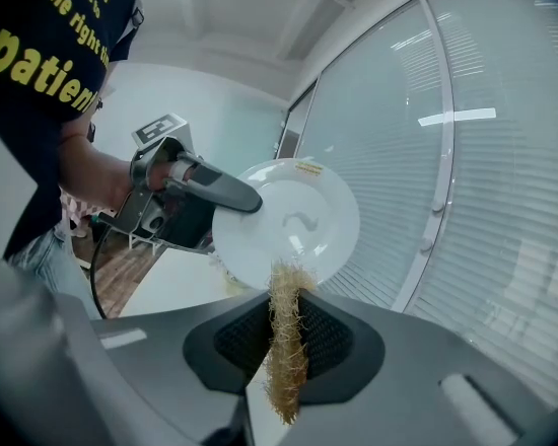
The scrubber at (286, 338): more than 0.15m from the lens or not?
no
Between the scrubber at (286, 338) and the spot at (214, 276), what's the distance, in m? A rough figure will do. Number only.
0.50
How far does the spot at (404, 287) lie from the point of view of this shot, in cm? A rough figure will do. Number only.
30
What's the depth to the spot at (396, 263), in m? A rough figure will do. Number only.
0.36
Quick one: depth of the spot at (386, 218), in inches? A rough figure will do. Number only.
16
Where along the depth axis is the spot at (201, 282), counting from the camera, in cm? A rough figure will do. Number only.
47
